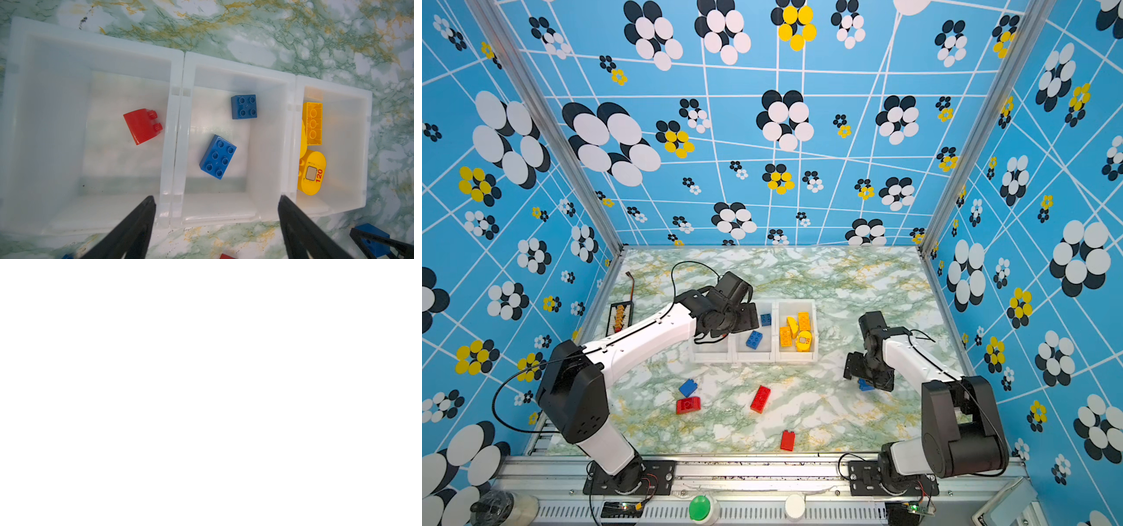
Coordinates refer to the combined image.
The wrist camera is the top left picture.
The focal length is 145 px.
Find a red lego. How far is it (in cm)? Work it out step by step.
Location: (143, 125)
Opposite edges: (138, 110), (150, 139)
Size in pixels = sqrt((150 - 138)**2 + (139 - 110)**2) = 31 px
Actual size ~ 3.2 cm
Depth = focal length * actual size / size in pixels = 145 * 3.2 / 31 = 15.0 cm
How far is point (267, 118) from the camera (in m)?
0.185
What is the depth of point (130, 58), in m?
0.127
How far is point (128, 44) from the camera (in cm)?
12.0
